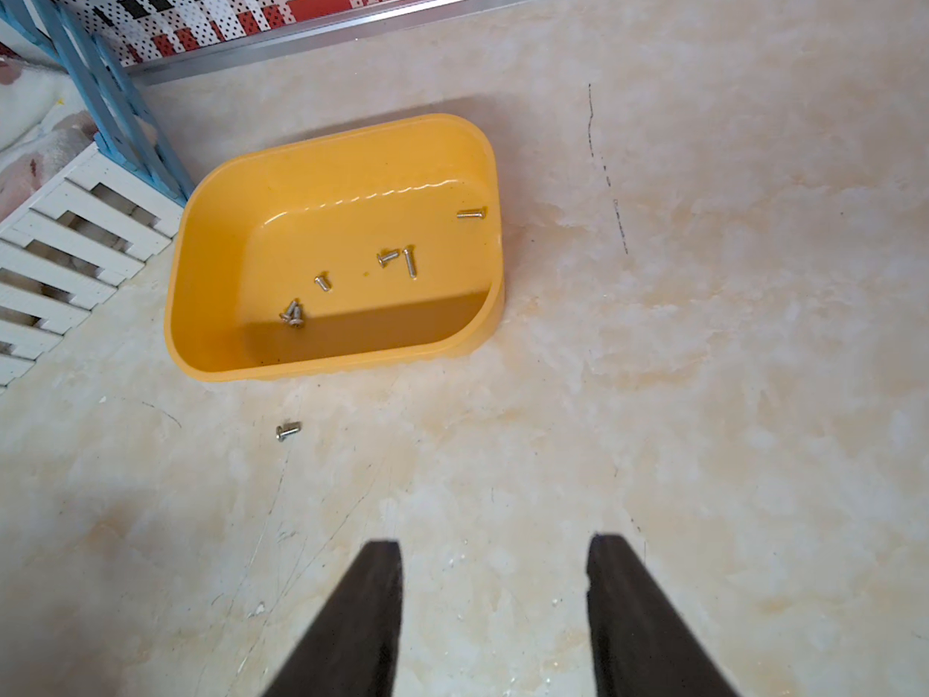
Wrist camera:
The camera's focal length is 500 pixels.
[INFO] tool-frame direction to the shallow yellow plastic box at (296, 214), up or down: down
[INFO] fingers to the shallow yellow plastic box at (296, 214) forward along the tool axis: 14 in
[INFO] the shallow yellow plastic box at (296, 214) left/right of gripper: left
